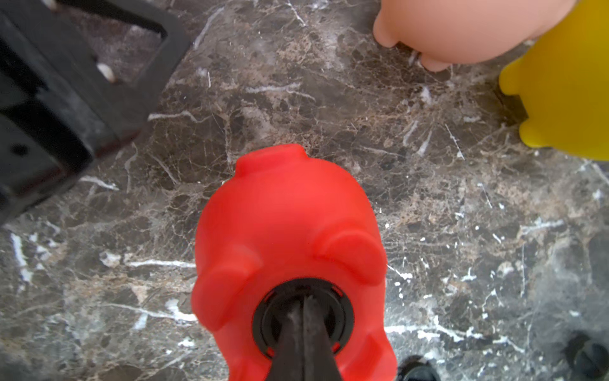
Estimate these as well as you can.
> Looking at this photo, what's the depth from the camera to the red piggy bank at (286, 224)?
The camera is 0.081 metres from the red piggy bank at (286, 224).
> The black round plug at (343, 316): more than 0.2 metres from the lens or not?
Nope.
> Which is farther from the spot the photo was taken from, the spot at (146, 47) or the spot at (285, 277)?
The spot at (146, 47) is deeper.
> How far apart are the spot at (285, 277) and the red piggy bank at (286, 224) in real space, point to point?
Approximately 0.020 metres.
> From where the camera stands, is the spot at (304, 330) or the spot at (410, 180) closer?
Closer: the spot at (304, 330)
